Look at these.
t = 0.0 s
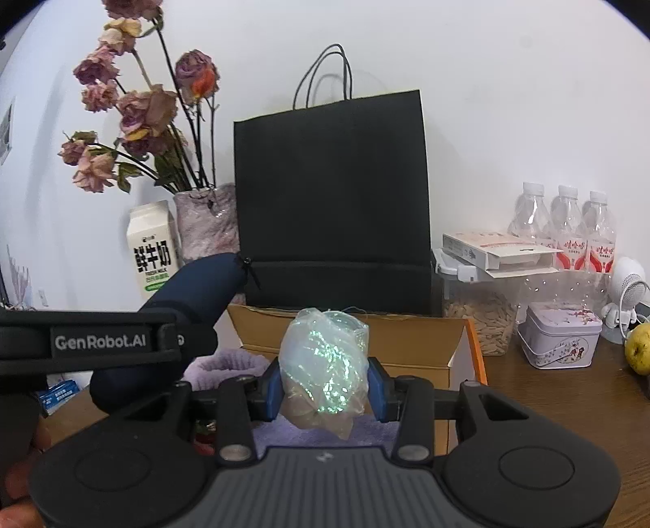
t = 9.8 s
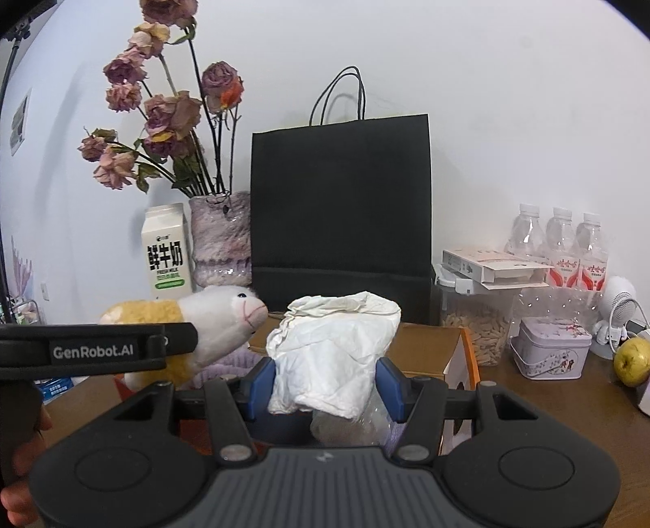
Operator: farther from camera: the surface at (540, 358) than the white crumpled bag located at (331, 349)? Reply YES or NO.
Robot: YES
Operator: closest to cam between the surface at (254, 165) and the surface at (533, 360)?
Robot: the surface at (533, 360)
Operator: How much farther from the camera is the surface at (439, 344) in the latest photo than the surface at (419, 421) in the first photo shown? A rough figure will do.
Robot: 28 cm
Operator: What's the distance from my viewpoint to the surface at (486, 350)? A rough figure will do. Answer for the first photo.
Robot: 35 cm
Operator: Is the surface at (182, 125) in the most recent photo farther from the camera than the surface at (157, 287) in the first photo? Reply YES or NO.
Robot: NO
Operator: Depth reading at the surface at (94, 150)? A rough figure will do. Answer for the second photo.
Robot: 39 cm
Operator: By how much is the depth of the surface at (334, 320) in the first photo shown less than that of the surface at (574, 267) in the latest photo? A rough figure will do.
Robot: 20 cm
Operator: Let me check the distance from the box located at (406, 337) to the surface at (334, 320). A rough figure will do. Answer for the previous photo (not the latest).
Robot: 22 cm
